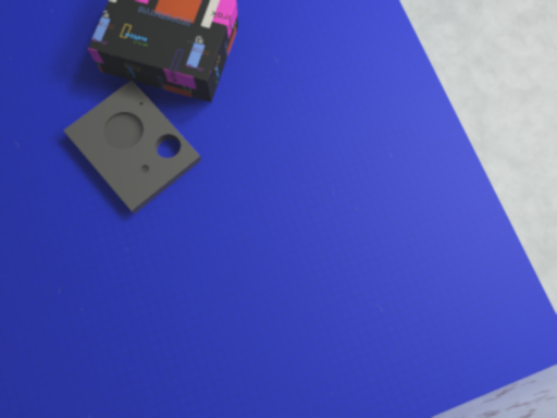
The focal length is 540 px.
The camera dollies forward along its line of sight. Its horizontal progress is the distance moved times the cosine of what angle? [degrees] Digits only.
75
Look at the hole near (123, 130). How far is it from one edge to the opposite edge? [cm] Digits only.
5.4
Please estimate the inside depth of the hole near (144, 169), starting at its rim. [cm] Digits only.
0.5
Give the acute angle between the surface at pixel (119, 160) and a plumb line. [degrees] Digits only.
90
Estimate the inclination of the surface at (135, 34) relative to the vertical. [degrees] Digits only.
90
